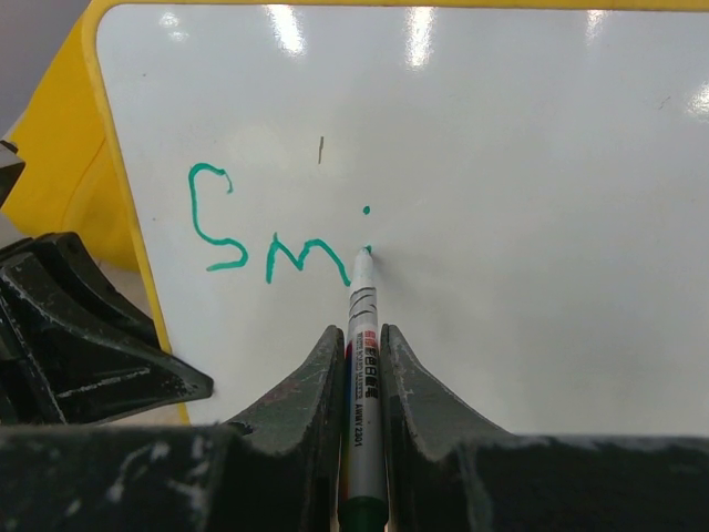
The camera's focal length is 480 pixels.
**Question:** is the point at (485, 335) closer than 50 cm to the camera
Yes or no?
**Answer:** Yes

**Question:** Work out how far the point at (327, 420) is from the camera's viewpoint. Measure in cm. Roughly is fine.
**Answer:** About 8 cm

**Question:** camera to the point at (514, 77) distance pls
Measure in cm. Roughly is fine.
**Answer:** About 16 cm

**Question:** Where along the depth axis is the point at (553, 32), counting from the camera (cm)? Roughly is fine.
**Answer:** About 15 cm

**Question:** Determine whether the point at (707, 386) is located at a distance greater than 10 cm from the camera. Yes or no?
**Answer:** Yes

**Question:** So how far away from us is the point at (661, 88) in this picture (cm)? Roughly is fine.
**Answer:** About 14 cm

